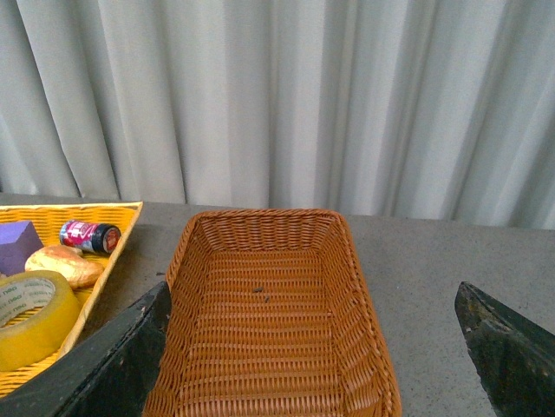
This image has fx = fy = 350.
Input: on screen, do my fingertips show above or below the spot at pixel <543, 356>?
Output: In the photo, the fingertips are above the spot at pixel <543, 356>.
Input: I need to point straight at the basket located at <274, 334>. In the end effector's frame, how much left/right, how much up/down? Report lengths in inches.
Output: The gripper should go 0.5 inches to the left and 10.3 inches down.
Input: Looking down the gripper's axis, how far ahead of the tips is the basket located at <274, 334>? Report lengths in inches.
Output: The basket located at <274, 334>: 8.2 inches.
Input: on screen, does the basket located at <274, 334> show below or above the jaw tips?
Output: The basket located at <274, 334> appears below the jaw tips in the picture.
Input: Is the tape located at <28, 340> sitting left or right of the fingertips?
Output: I'm going with left.
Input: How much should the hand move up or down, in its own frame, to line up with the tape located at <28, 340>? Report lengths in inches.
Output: For the arm to point straight at the tape located at <28, 340>, its up/down shift in the gripper frame is 9.1 inches down.
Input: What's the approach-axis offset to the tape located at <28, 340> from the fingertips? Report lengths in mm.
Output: The tape located at <28, 340>: 170 millimetres.
